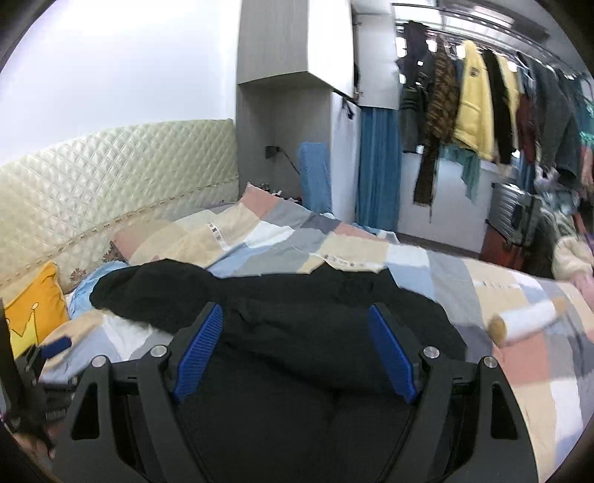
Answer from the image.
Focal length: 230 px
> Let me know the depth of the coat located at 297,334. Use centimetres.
32.5 cm.
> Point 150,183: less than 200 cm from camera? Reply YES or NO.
YES.
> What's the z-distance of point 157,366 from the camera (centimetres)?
6.1 cm.
